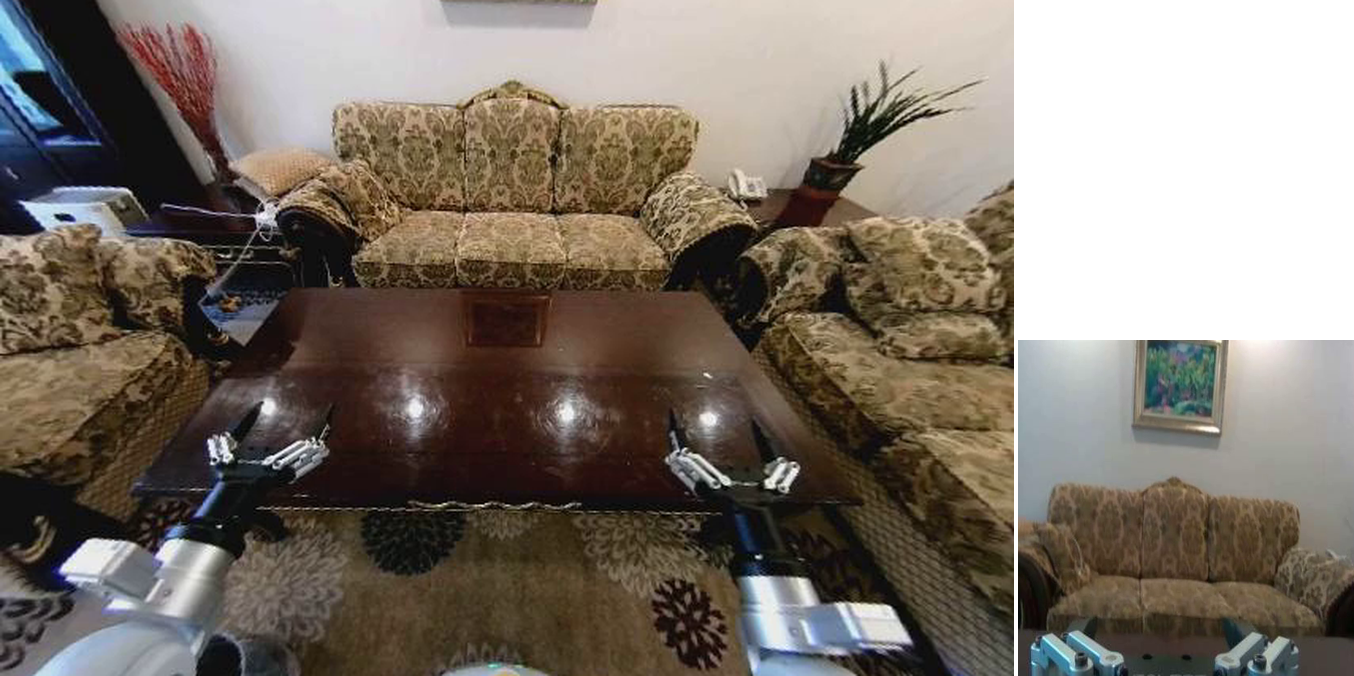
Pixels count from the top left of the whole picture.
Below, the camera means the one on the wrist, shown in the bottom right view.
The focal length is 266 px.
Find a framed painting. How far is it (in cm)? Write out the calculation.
Position in the image: (1179, 383)
Edge pixels: (1134, 381), (1224, 386)
Apparent span = sqrt((1224 - 1134)**2 + (386 - 381)**2) = 90 px
True span ~ 76.8 cm
Depth = focal length * true span / apparent span = 266 * 76.8 / 90 = 227.0 cm
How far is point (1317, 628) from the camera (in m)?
1.513
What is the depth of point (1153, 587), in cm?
180.9
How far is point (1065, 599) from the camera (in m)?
1.528
